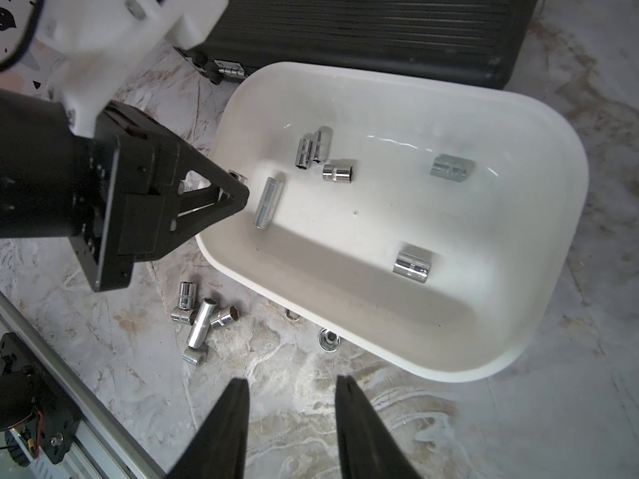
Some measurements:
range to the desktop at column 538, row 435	204 mm.
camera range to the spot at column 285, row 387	254 mm.
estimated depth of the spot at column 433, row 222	231 mm.
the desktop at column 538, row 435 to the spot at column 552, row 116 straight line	196 mm.
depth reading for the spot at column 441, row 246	228 mm.
